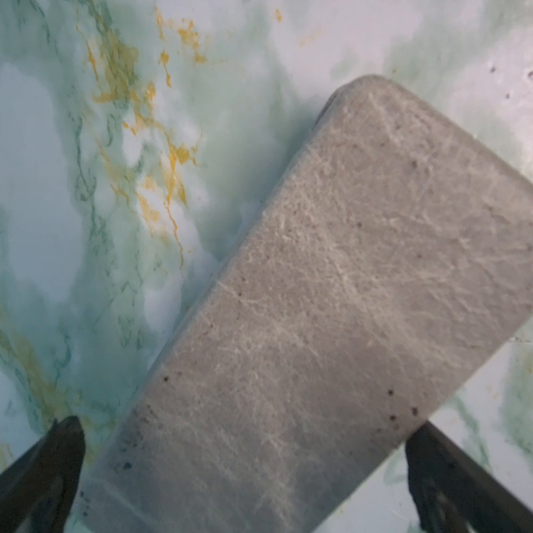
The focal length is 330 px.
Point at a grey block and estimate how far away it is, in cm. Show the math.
Location: (407, 249)
Edges: (214, 282), (410, 433)
Size in the image = sqrt((410 - 214)^2 + (433 - 282)^2) = 247 px
Real size ≈ 6.3 cm
Distance from the camera = focal length * real size / size in the image = 330 * 6.3 / 247 = 8.4 cm
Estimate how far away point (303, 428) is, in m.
0.09
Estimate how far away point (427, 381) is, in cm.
8.3
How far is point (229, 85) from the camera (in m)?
0.11
